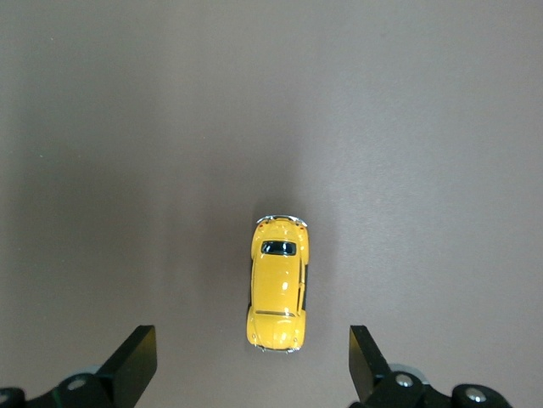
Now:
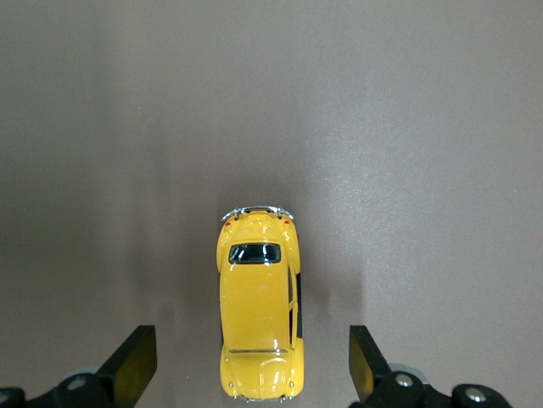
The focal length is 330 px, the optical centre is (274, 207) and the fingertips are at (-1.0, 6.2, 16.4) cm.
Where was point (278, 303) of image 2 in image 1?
[291, 284]
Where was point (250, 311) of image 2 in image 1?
[272, 287]
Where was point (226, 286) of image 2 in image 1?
[256, 269]
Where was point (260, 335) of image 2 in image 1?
[277, 303]
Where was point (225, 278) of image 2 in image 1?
[256, 263]
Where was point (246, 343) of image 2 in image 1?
[267, 308]
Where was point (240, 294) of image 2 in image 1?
[265, 275]
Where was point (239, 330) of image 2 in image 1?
[263, 300]
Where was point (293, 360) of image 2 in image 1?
[297, 323]
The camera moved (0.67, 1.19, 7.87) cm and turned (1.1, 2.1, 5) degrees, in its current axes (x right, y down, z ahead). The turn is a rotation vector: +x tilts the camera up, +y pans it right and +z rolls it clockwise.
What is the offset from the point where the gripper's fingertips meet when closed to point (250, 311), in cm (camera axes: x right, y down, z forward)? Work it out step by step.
Match in image 1: (272, 287)
Lens distortion: small
Corrected for the turn = (272, 287) rotated by (-1.1, -2.1, -5) degrees = (267, 294)
Disparity in x = 267 − 250 = 17 px
Pixels from centre = 267 − 274 = -7 px
Depth = (focal length × move right − pixels from centre × move ahead) ÷ disparity = (330 × 0.67 − (-7) × 7.87) ÷ 17 = (221.1 − (-55.09)) ÷ 17 = 276.19 ÷ 17 = 16.2 cm
Right of the camera = (x − centre x) × depth ÷ focal length = (250 − 274) × 16.2 ÷ 330 = -1.2 cm
Down from the camera = (y − centre y) × depth ÷ focal length = (311 − 207) × 16.2 ÷ 330 = 5.1 cm
From the fingertips = (right, down, depth) − fingertips = (-1.2, 5.1, 16.2) − (-1.0, 6.2, 16.4) = (-0.2, -1.1, -0.2) cm
Is that point where the fingertips would close? maybe
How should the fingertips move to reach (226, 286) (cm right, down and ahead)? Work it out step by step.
Match in image 1: (256, 269)
Lens distortion: small, but the point shifts too little to triangulate reliably
Depth ≈ 16.8 cm
Right of the camera = (x − centre x) × depth ÷ focal length = (226 − 274) × 16.8 ÷ 330 = -2.4 cm
Down from the camera = (y − centre y) × depth ÷ focal length = (286 − 207) × 16.8 ÷ 330 = 4.0 cm
From the fingertips = (right, down, depth) − fingertips = (-2.4, 4.0, 16.8) − (-1.0, 6.2, 16.4) = (-1.4, -2.2, 0.4) cm
Is that point where the fingertips would close? no
